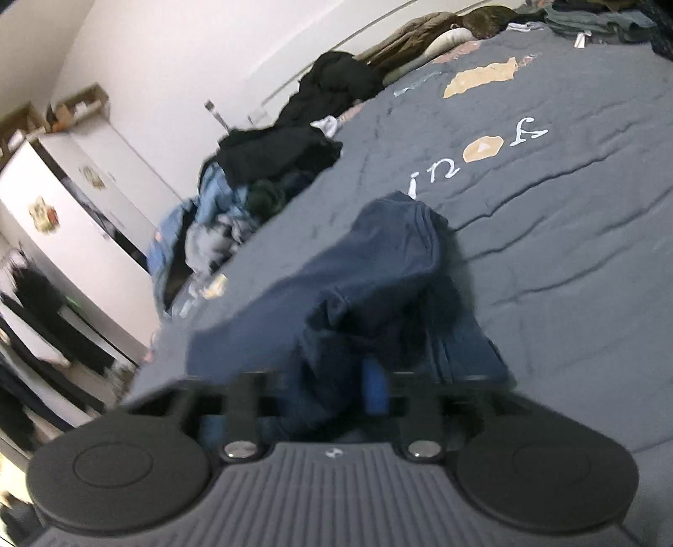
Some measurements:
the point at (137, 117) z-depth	182.7 centimeters
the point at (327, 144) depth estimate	74.4 centimeters
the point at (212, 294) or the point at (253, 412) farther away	the point at (212, 294)
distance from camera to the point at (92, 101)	165.2 centimeters
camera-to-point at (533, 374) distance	13.5 centimeters
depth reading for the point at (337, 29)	123.0 centimeters
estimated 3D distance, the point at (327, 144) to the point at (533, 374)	73.9 centimeters
